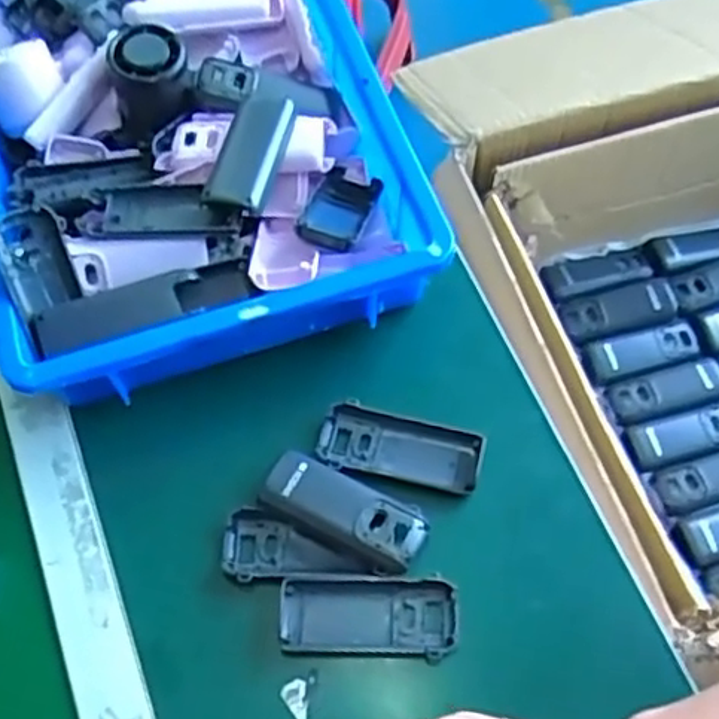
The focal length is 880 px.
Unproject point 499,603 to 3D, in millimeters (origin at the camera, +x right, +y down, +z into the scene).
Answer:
(84, 147, 526)

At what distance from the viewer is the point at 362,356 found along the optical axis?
626 mm

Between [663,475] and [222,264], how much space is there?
42.2cm

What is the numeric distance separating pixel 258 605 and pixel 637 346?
43.9 cm

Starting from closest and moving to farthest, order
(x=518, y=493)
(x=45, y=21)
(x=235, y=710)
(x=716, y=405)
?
(x=235, y=710), (x=518, y=493), (x=45, y=21), (x=716, y=405)

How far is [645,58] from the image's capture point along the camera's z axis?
75.9 cm

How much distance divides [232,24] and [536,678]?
0.499m

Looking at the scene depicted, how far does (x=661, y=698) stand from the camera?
19.91 inches

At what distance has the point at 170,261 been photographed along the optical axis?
1.914 ft

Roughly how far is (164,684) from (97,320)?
22.8cm

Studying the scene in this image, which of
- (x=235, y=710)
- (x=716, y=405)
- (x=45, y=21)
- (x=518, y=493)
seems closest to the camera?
(x=235, y=710)

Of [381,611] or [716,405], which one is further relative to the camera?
[716,405]

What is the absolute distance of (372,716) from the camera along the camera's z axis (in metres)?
0.514

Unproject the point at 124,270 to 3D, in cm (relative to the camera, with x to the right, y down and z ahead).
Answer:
(-15.5, -5.8, 58.1)

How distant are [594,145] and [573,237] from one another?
0.120 meters

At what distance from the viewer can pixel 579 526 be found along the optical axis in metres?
0.563

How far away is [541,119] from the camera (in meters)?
0.711

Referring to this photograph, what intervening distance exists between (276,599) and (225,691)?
2.39 inches

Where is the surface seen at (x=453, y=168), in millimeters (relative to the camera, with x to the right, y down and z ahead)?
(74, -151, 704)

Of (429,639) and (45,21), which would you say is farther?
(45,21)

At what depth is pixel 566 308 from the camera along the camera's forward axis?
821 millimetres

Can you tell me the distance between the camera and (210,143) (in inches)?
24.18

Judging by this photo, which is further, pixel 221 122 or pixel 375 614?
pixel 221 122
